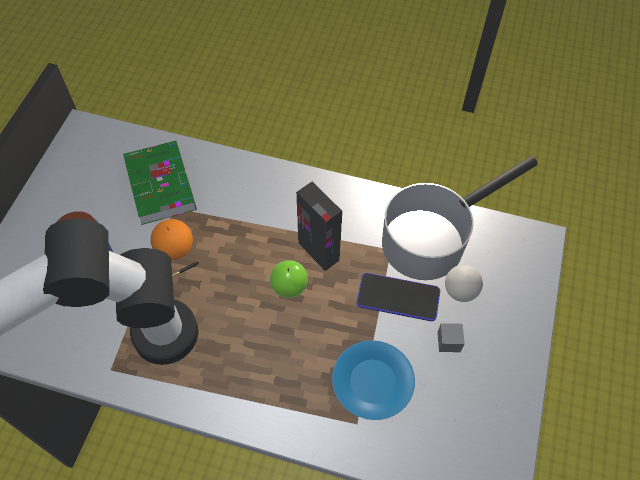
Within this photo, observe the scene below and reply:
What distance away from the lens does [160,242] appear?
4.360ft

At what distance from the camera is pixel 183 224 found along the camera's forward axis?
1.356 meters

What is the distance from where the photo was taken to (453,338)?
1.260 metres

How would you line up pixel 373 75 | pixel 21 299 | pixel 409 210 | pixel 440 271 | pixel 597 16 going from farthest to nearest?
pixel 597 16
pixel 373 75
pixel 409 210
pixel 440 271
pixel 21 299

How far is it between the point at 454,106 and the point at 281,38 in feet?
2.677

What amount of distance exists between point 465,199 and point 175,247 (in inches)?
22.41

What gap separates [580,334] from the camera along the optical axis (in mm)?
2320

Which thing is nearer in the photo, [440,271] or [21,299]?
[21,299]

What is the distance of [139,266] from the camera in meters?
1.100

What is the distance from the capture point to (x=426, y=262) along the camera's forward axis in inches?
51.19

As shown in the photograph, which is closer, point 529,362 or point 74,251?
point 74,251

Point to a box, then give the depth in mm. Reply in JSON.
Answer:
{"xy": [319, 225], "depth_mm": 1253}

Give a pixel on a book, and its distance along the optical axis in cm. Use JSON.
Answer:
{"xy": [159, 182], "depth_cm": 144.7}

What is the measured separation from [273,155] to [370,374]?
157.1 centimetres

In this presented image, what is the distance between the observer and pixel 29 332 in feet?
4.281

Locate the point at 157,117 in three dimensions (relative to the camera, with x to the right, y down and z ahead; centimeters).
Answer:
(-65.5, -49.4, 279.3)

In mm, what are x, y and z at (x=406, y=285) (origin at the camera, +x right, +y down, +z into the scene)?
(169, 89, 1350)

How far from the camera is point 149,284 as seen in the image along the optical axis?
3.588 feet

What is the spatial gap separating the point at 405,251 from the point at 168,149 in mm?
568
